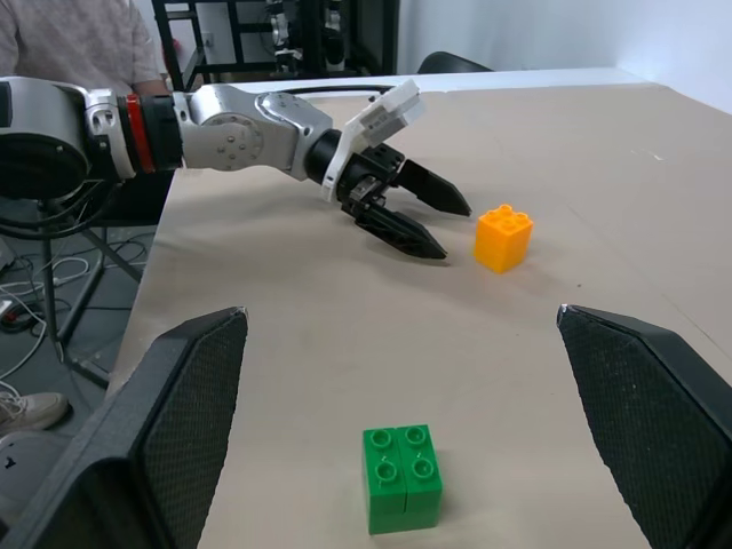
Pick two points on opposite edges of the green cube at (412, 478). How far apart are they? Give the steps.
Physical span ≈ 3.2 cm
Opposite edges: (365, 482), (440, 476)
Span in the image = √((440 − 365)² + (482 − 476)²) = 75 px
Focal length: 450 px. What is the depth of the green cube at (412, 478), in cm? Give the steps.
Distance = focal length × physical span / span in the image = 450 × 3.2 / 75 = 19.2 cm
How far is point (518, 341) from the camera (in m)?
0.300
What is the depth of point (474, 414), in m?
0.256
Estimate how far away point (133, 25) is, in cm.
99.0
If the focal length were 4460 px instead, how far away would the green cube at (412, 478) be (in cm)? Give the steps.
Distance = focal length × physical span / span in the image = 4460 × 3.2 / 75 = 190.3 cm
